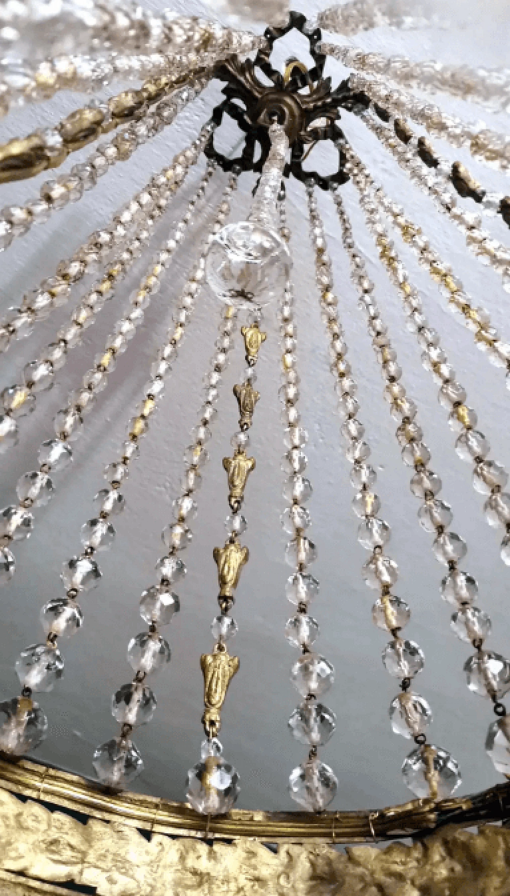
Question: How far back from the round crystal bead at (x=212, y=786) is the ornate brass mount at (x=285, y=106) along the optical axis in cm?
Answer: Approx. 15.4 cm

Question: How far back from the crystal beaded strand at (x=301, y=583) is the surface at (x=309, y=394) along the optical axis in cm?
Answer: Approx. 24.1 cm

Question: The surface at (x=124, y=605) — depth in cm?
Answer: Approx. 72.4 cm

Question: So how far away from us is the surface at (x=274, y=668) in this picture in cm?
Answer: Approx. 73.9 cm

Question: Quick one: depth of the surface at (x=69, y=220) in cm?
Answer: Approx. 65.0 cm

